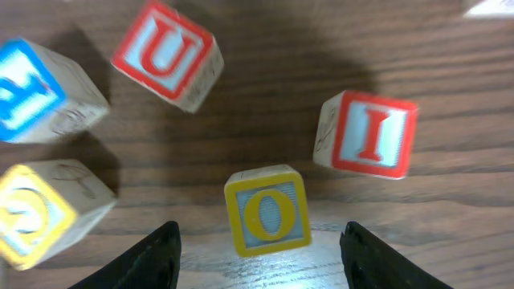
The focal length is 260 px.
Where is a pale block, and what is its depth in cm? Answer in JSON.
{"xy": [166, 56], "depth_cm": 9.8}
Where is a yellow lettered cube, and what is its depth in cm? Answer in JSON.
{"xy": [265, 191], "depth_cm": 9.8}
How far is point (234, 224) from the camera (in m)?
0.098
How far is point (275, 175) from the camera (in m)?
0.098
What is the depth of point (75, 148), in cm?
12.7
